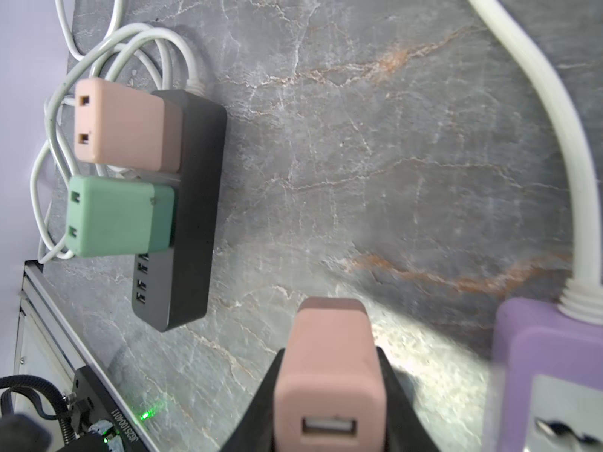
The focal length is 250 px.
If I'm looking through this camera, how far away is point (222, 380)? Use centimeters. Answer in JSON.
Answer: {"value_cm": 21.0}
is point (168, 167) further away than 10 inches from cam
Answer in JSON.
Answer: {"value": false}
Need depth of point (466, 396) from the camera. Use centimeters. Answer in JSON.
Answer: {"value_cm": 11.5}
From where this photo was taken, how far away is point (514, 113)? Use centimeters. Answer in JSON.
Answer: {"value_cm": 9.9}
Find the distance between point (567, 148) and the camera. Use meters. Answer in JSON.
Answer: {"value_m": 0.085}
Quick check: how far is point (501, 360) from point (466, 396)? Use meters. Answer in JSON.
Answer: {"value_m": 0.037}
